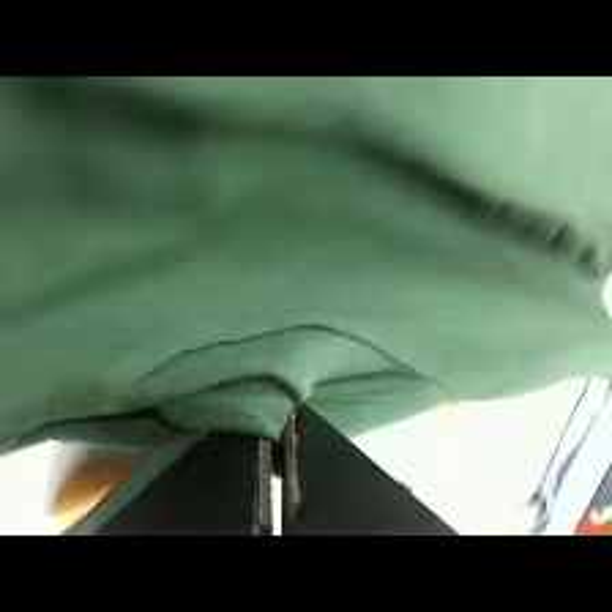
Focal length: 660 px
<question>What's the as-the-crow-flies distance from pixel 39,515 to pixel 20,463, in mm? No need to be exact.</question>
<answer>28 millimeters</answer>
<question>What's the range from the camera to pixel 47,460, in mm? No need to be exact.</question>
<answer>249 millimeters</answer>
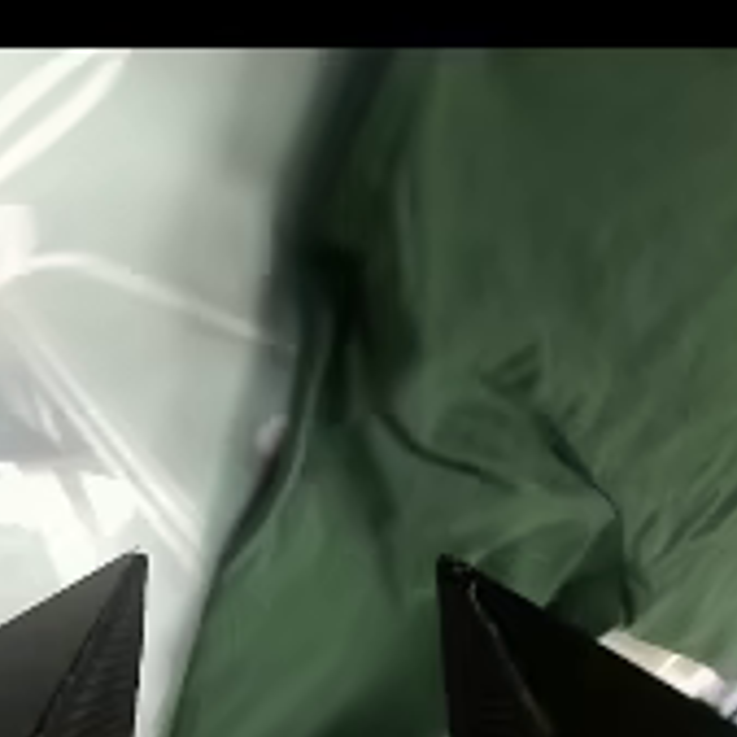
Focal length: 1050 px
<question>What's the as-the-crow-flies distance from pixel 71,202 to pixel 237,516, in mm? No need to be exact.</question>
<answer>88 millimeters</answer>
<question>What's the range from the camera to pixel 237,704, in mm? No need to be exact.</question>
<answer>260 millimeters</answer>
